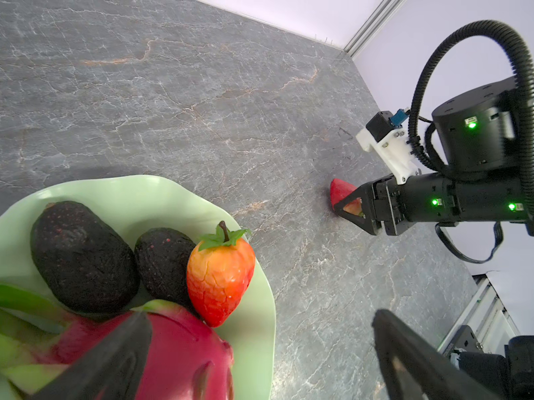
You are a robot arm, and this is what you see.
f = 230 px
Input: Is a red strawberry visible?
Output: Yes.
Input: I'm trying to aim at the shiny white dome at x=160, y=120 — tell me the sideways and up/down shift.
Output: I can't find the shiny white dome in this picture.
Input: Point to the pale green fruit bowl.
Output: x=140, y=187
